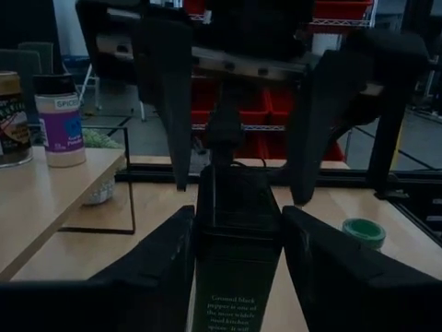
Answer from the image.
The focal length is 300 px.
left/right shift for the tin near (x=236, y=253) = 0.3 centimeters to the left.
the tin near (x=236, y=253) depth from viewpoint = 9.6 centimeters.
